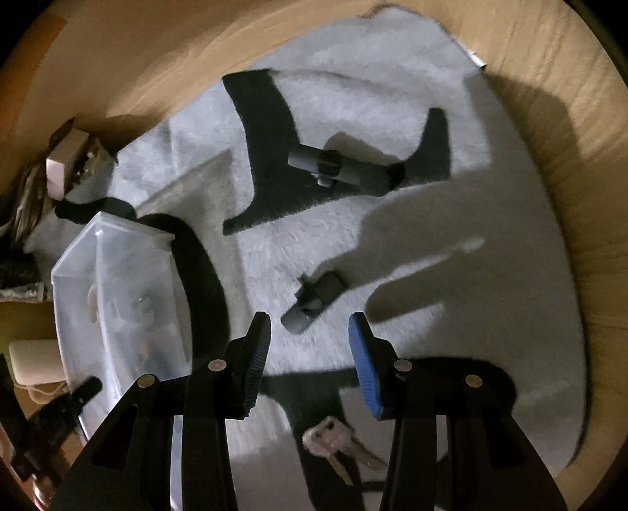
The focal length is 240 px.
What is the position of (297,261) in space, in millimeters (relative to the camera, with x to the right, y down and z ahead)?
(-6, 0, 148)

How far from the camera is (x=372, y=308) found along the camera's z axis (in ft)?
0.429

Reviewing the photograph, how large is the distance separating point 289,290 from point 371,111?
134 millimetres

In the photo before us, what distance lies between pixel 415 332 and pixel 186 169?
0.714ft

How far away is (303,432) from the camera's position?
0.437 ft

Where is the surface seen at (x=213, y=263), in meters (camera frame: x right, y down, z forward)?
(-0.068, 0.001, 0.167)

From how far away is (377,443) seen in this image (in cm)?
11.8

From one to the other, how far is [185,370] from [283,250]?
0.128 m

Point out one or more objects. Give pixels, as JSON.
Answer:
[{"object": "wooden floor", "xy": [568, 118]}]

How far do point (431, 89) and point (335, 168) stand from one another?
0.351ft

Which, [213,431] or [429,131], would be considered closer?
[213,431]

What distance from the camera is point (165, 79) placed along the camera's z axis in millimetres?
185

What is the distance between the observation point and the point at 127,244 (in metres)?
0.138

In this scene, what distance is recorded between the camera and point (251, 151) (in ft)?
0.552

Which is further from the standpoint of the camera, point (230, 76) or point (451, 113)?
point (230, 76)

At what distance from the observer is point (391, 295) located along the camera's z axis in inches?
5.05

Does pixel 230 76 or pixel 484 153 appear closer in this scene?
pixel 484 153

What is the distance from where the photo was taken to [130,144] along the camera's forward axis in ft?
0.638
